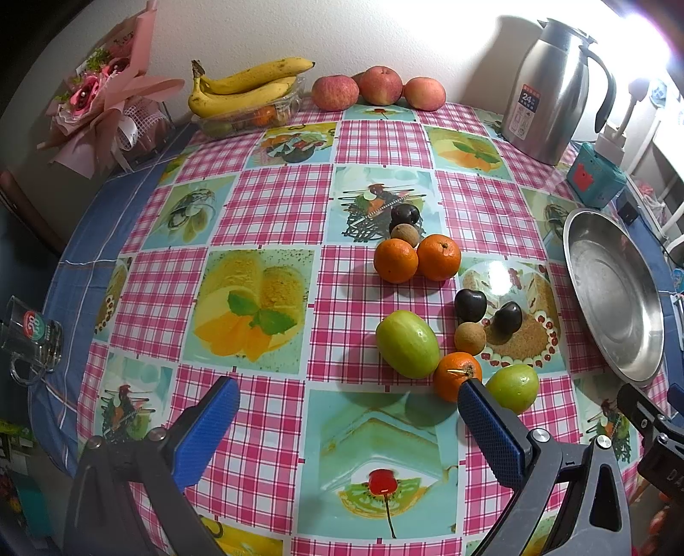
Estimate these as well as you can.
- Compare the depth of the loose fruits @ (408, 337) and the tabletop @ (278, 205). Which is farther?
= tabletop
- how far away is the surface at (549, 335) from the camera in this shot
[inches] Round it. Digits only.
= 8
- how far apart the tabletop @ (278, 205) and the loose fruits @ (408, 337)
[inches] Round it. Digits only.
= 8
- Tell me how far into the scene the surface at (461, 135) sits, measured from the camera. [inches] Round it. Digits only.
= 13
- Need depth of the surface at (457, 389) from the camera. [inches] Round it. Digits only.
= 6
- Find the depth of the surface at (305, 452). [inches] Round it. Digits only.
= 7
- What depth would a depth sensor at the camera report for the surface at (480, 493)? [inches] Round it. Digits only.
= 5
